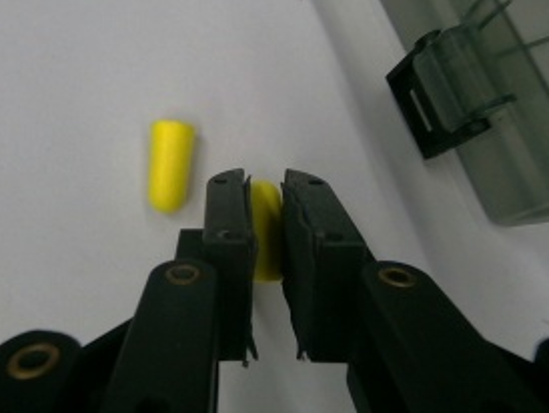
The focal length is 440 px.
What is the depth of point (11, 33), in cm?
13.9
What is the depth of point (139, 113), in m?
0.132
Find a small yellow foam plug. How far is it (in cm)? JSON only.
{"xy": [171, 135], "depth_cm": 11.8}
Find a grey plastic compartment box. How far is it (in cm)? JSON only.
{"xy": [525, 89], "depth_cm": 9.0}
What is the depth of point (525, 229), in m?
0.122
